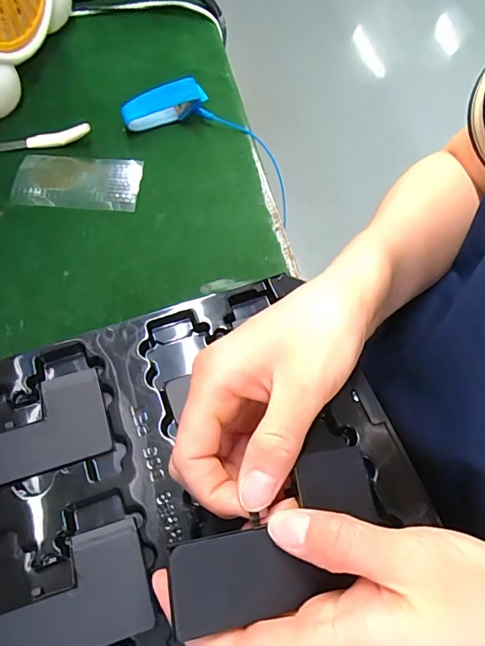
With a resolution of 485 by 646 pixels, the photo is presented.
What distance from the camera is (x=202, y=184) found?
0.411 m

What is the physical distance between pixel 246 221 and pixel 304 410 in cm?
23.4

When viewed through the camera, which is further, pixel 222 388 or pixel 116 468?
pixel 116 468

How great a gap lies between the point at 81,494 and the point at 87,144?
1.034 feet

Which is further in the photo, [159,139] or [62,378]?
[159,139]

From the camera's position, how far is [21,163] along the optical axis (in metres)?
0.414

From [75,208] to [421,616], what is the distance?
368mm

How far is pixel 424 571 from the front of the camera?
0.160 meters

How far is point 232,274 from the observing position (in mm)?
363

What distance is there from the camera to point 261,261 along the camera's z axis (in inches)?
14.52

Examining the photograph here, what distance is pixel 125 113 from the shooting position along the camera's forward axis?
1.380 feet

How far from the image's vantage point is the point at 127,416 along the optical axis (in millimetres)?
285

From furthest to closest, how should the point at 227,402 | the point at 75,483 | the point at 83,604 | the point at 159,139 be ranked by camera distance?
1. the point at 159,139
2. the point at 75,483
3. the point at 83,604
4. the point at 227,402

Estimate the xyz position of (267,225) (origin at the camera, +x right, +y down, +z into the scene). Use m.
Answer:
(0.021, -0.083, 0.388)

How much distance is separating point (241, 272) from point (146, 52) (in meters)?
0.299

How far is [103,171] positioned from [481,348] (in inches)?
13.39

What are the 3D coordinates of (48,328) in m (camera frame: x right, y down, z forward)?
(-0.146, 0.004, 0.335)

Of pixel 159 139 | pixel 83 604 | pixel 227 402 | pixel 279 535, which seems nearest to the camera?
pixel 279 535

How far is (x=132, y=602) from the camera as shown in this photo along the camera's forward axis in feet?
0.791

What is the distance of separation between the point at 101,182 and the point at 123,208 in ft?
0.120

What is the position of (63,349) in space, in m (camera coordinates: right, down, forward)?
(-0.123, 0.018, 0.307)

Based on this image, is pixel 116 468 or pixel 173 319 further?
pixel 173 319

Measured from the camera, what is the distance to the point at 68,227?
0.376 meters
